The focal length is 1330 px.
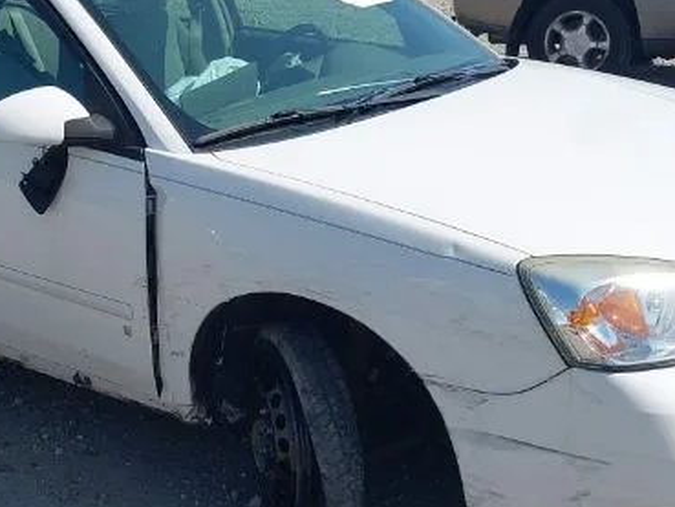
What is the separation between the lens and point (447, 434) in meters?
3.27

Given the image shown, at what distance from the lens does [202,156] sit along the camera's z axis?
3.56 metres

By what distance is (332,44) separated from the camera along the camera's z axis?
4.25 m

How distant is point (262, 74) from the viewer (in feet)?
13.1

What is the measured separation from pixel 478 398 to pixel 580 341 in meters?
0.29

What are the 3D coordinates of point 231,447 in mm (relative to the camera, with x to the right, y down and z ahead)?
(-341, 618, 4264)

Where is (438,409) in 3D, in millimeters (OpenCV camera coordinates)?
(237, 370, 3228)

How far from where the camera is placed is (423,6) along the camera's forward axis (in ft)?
15.9

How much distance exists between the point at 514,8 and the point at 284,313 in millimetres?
7033

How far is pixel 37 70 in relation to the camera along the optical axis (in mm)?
3958

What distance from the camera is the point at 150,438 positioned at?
4326mm

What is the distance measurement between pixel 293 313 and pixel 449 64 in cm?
130

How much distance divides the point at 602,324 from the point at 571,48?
290 inches

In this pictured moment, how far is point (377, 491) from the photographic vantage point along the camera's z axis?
13.0 ft

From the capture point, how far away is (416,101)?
4.04 meters

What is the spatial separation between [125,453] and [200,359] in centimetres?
71

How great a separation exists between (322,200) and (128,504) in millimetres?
1205

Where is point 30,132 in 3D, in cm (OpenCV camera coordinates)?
(-84, -33, 357)
